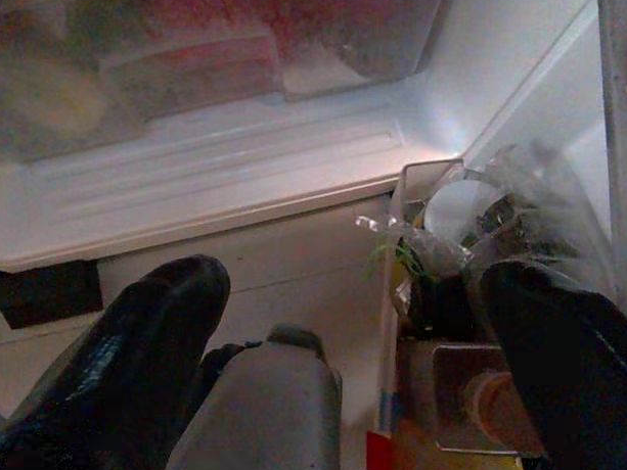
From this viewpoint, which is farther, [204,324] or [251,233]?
[251,233]

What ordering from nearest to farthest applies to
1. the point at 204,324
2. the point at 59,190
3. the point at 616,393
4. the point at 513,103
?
1. the point at 616,393
2. the point at 204,324
3. the point at 513,103
4. the point at 59,190

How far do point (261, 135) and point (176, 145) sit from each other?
10.0cm

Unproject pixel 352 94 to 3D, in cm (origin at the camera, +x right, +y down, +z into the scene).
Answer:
(4.7, -16.8, 49.5)

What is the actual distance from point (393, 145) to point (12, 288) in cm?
51.6

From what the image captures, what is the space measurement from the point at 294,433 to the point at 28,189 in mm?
484

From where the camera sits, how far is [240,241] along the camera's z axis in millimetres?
547

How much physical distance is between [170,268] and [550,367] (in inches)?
3.04

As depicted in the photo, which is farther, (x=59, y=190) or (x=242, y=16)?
(x=59, y=190)

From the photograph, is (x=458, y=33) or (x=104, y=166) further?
(x=104, y=166)

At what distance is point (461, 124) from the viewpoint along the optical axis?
1.522 feet

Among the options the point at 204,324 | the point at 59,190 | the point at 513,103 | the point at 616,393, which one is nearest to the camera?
the point at 616,393

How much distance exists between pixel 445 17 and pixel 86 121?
416 mm

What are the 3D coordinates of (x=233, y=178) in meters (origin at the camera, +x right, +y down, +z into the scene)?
(-0.098, -0.069, 0.510)

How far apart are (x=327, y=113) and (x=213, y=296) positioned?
427 millimetres

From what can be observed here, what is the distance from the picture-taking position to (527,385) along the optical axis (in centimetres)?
8.6

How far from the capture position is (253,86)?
19.32 inches

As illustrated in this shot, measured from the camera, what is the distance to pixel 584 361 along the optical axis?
68mm

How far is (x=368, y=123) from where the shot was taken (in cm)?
49.1

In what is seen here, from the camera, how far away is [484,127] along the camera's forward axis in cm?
40.8

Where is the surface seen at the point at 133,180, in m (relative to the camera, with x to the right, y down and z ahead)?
(-0.209, -0.063, 0.482)

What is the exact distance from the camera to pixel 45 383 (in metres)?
0.061

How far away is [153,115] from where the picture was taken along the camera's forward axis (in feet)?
1.654
